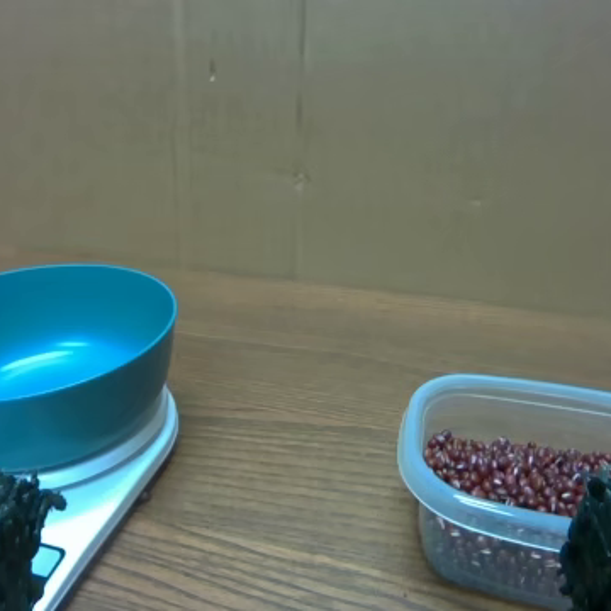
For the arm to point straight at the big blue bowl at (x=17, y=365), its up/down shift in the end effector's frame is 130 mm down.
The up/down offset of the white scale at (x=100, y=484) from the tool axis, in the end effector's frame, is 155 mm down.
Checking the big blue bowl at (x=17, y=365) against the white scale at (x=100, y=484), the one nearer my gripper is the white scale.
